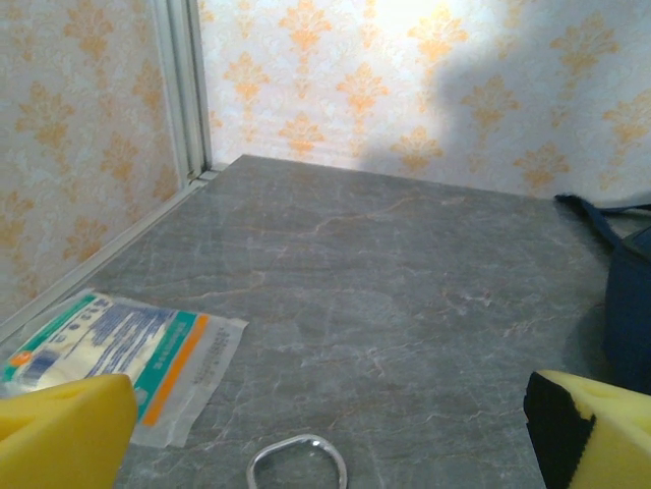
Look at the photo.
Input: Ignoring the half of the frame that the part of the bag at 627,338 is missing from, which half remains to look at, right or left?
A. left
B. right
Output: B
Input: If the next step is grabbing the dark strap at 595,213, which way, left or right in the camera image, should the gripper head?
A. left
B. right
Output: B
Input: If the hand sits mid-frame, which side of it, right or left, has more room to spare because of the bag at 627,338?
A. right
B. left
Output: B
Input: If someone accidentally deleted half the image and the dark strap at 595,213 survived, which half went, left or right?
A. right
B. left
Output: B
